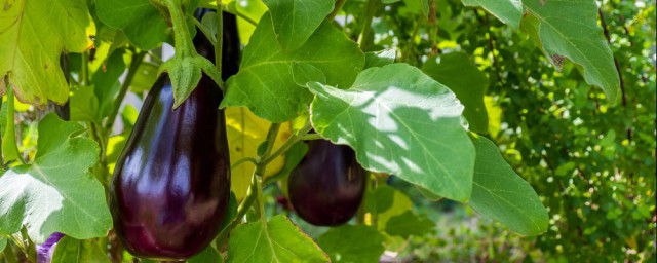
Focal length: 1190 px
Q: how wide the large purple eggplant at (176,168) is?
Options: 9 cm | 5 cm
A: 9 cm
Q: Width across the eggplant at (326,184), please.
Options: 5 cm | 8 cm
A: 8 cm
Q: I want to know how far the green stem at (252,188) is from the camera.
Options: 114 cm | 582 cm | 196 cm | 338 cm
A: 114 cm
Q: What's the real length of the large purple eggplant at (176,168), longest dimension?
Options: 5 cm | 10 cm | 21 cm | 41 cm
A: 21 cm
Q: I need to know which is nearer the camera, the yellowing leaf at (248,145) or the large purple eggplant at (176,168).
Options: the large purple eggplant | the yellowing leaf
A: the large purple eggplant
